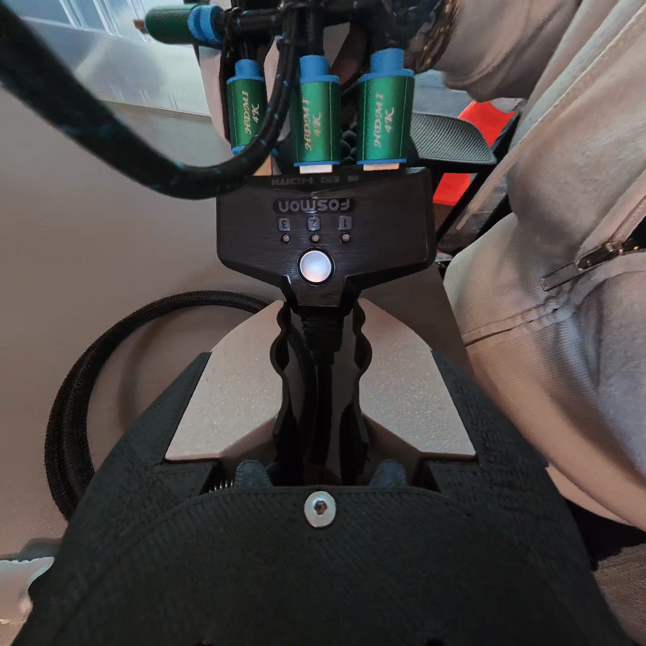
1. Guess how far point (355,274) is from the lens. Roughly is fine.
11 cm.
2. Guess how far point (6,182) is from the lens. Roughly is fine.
20 cm.
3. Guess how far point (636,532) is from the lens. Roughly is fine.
24 cm.
